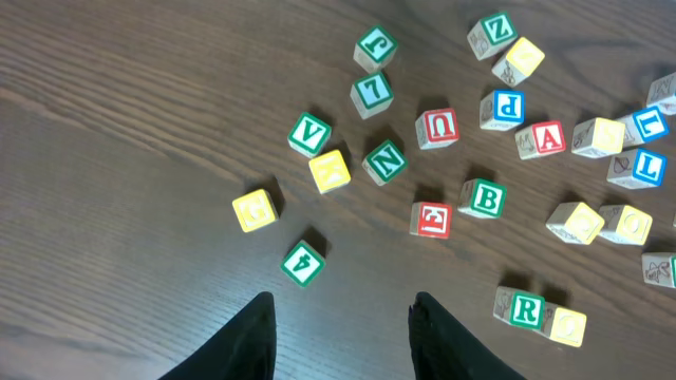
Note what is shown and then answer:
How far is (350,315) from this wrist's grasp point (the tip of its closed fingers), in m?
0.247

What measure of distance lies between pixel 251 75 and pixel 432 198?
219 millimetres

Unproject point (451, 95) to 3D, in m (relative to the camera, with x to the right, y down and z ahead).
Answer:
(0.114, -0.098, 0.352)

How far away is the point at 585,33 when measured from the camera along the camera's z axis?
36.6 cm

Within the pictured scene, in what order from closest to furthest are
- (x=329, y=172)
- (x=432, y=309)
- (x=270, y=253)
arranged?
(x=432, y=309)
(x=329, y=172)
(x=270, y=253)

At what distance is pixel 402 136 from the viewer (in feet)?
1.134

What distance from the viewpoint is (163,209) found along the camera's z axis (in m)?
0.326

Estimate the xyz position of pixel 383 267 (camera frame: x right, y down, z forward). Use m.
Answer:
(0.042, 0.075, 0.332)

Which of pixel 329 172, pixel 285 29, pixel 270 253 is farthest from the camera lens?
pixel 285 29

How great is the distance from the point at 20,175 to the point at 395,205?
359 millimetres

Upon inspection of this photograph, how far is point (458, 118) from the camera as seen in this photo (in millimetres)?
350

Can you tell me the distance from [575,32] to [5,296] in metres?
0.621

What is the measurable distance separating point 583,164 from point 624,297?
0.459 feet

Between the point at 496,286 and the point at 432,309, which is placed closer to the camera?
the point at 432,309

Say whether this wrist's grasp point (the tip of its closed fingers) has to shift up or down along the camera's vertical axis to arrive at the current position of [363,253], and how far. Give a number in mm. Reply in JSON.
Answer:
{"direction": "down", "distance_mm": 28}

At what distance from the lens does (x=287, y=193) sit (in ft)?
1.096

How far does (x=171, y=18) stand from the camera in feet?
1.129

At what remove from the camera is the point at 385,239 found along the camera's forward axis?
0.335 metres

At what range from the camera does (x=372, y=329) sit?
326 millimetres

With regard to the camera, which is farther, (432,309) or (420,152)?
(420,152)

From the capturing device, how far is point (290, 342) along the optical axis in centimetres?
32.1

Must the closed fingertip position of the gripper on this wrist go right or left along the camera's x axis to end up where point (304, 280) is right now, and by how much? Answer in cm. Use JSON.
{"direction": "left", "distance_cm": 3.0}

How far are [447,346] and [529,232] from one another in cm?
32.7

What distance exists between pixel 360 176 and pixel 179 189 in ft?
0.577

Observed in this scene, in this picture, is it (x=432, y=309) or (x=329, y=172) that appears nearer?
(x=432, y=309)

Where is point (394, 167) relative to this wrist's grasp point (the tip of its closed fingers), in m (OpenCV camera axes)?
(0.050, -0.055, 0.216)

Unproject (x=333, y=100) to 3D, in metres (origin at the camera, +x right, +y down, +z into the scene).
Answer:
(-0.007, -0.090, 0.345)
